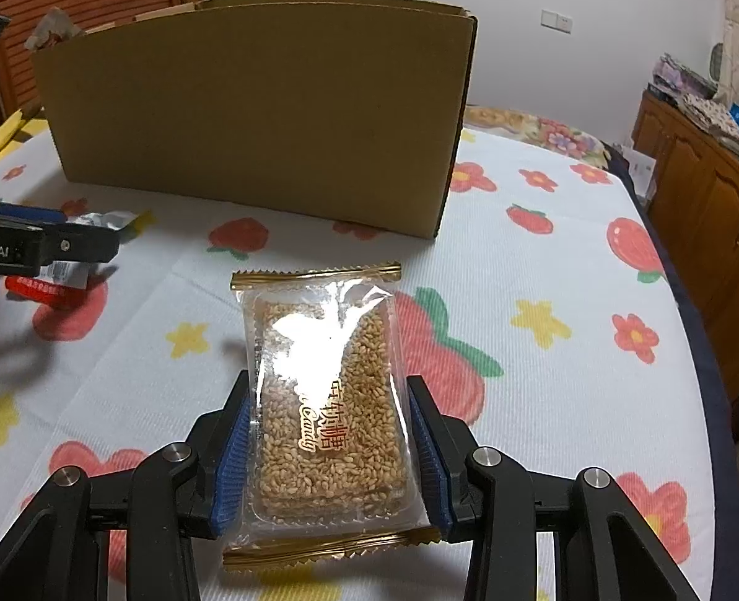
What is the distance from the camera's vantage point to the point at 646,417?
0.454ft

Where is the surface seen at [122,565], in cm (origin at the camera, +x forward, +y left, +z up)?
(8.1, 7.7, -8.9)

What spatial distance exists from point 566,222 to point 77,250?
29.9 centimetres

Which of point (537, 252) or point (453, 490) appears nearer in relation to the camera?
point (453, 490)

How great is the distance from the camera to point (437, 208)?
0.20 m

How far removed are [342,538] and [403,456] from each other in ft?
0.09

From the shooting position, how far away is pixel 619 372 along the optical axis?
156 mm

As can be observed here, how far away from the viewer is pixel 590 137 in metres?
1.10

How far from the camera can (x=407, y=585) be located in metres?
0.09

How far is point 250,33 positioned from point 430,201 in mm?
124

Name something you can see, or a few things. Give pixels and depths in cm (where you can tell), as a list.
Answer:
- clear sesame candy bar pack (329, 399)
- silver packet (55, 279): 14.9 cm
- table (557, 257): 21.3 cm

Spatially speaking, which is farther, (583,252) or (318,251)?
(583,252)

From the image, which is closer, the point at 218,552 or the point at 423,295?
the point at 218,552

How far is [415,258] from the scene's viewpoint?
20.0 cm

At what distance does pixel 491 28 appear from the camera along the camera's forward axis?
1.50 m

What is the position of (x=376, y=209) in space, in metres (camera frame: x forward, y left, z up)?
(0.204, -0.004, 0.049)

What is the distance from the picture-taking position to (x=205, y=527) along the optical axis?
60mm

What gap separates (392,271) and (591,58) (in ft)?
7.03
